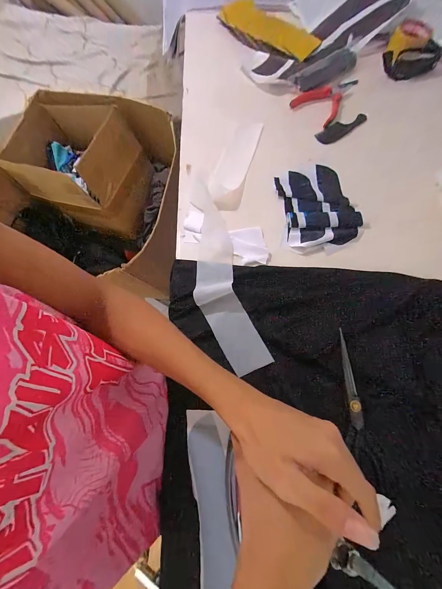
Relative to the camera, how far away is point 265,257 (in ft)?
1.533

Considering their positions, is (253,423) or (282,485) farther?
(253,423)

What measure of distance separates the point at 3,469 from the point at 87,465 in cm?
8.1

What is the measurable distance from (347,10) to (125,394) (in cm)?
122.2

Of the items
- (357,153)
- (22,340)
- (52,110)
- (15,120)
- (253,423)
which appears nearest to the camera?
(22,340)

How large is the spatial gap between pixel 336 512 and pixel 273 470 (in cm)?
4.8

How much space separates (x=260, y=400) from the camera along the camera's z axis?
24.4 centimetres

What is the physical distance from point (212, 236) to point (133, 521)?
1.404ft

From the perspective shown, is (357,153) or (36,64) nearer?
(357,153)

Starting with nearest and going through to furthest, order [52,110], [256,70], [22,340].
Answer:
[22,340]
[256,70]
[52,110]

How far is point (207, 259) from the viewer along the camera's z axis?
0.459 meters

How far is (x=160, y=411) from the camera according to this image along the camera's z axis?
34.2cm

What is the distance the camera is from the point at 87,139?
0.922 metres

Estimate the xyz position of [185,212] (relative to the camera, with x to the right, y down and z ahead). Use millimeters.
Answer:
(-71, -165, 495)

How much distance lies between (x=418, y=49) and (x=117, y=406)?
3.846 ft

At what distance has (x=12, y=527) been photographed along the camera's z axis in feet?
0.501

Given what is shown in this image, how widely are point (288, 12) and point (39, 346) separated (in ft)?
4.317

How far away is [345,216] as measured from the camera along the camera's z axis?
50.4 cm

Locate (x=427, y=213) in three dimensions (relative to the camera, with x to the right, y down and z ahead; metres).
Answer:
(0.456, -0.180, 0.545)

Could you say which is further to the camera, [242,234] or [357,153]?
[357,153]

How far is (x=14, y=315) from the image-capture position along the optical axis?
0.178 m

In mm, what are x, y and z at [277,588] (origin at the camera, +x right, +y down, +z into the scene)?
(45, 237, 199)

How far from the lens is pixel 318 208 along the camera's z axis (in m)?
0.509
